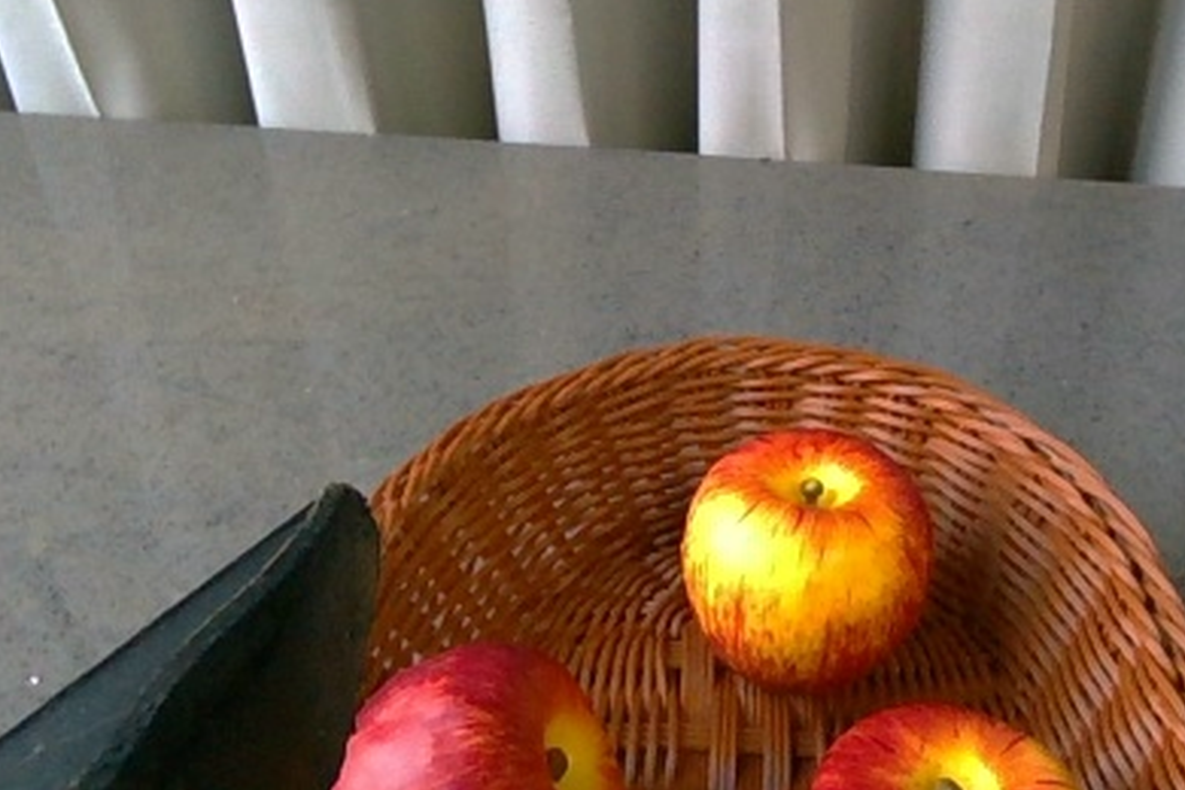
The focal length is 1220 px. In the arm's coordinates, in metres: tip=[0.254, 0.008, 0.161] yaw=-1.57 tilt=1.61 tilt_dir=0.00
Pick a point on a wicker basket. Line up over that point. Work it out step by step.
Wicker basket: at (536, 524)
Spot straight below the gripper: below the image
Offset right in the image: about -0.070 m
Offset up in the image: about 0.236 m
Image right, in the arm's axes = (cos(yaw), sin(yaw)) = (cos(-1.57), sin(-1.57)) = (0.001, -1.000)
Image up, in the arm's axes = (-sin(yaw), cos(yaw)) = (1.000, 0.001)
Move = offset right * image right + offset up * image up = -0.070 * (0.001, -1.000) + 0.236 * (1.000, 0.001) = (0.236, 0.070) m
Target = tip + move = (0.254, 0.008) + (0.236, 0.070) = (0.490, 0.078) m
Length of the move = sqrt(0.236^2 + 0.070^2) = 0.246 m
Lined up to begin with (within 0.02 m)? 0.246 >= 0.02, so no
